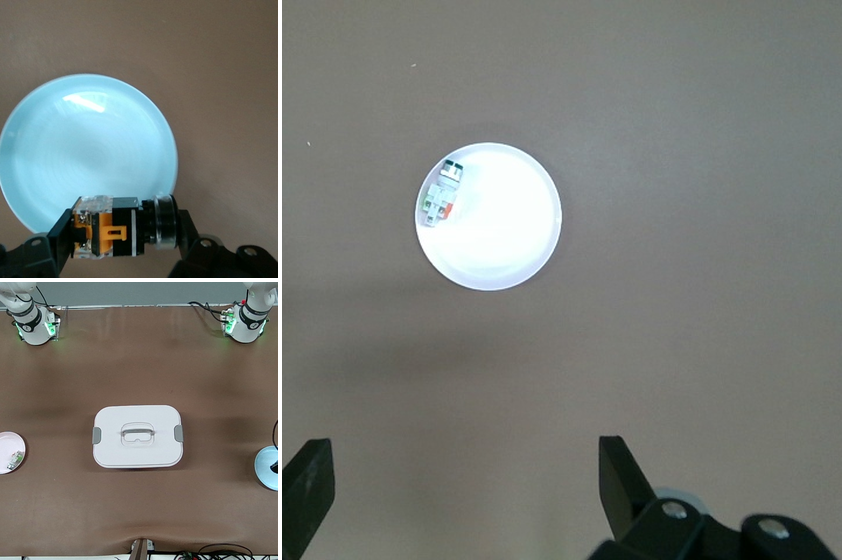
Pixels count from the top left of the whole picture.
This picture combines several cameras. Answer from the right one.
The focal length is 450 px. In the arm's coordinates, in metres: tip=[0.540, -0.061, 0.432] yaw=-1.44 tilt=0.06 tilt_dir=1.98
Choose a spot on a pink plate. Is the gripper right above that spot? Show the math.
Pink plate: pixel (510, 239)
Where the gripper would land: (502, 285)
Offset right in the image ≈ 0.011 m
Offset up in the image ≈ 0.057 m
Image right, in the arm's axes = (cos(yaw), sin(yaw)) = (cos(-1.44), sin(-1.44)) = (0.130, -0.991)
Image up, in the arm's axes = (-sin(yaw), cos(yaw)) = (0.991, 0.130)
Move = offset right × image right + offset up × image up = 0.011 × (0.130, -0.991) + 0.057 × (0.991, 0.130) = (0.058, -0.003) m
Goal = tip + move = (0.540, -0.061) + (0.058, -0.003) = (0.598, -0.064) m
Length of the move = √(0.058² + (-0.003)²) = 0.058 m
Lined up (within 0.02 m)? 0.058 ≥ 0.02, so no
